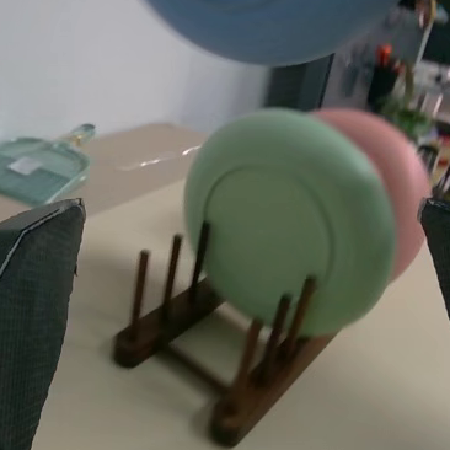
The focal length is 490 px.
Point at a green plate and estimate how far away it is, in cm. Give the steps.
Location: (294, 202)
Opposite edges: (239, 119), (343, 326)
Size in the image = √((343 − 239)² + (326 − 119)²) = 232 px
Actual size ≈ 17.6 cm
Depth = focal length × actual size ÷ size in the image = 490 × 17.6 ÷ 232 = 37.2 cm
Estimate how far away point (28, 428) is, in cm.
7.1
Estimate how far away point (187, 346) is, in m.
0.401
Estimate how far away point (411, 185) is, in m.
0.391
